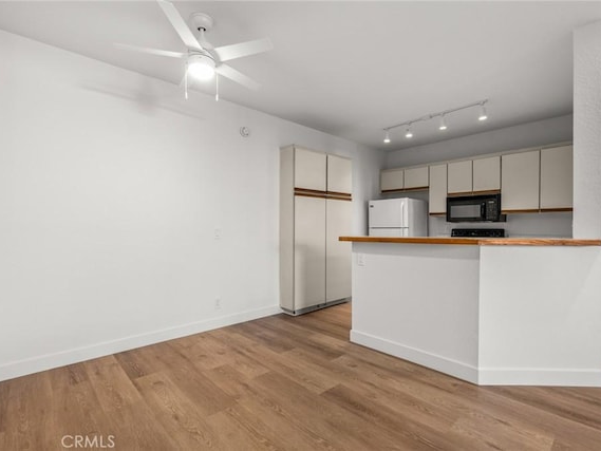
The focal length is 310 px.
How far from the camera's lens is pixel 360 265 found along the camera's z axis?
9.71 ft

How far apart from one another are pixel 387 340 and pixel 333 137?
3.32m

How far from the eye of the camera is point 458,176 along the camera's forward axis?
180 inches

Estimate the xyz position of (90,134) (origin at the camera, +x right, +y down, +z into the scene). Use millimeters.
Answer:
(-1791, -775, 2687)

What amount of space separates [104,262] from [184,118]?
1.60 metres

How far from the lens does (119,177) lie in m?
2.84

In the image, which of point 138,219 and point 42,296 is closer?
point 42,296

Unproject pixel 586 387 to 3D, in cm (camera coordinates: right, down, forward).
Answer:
(197, 111, 209)

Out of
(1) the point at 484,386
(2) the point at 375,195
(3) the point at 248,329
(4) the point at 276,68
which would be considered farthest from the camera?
(2) the point at 375,195

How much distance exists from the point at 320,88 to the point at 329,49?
73 cm

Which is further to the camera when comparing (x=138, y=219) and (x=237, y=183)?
(x=237, y=183)

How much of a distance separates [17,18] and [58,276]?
1.89 meters

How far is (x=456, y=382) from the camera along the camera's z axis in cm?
219

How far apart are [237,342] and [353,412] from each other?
1.49m

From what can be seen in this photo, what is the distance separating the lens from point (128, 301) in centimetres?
290

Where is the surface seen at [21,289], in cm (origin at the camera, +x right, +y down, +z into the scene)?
(-211, 49, 240)

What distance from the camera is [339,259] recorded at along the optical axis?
4515mm

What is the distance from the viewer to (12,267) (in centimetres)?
236

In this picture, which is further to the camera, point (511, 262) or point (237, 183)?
point (237, 183)

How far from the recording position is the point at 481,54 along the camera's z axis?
257 cm

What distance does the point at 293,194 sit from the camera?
3.94 meters

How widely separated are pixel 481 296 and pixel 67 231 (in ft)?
10.7

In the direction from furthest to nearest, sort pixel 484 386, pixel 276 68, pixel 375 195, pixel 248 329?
pixel 375 195
pixel 248 329
pixel 276 68
pixel 484 386
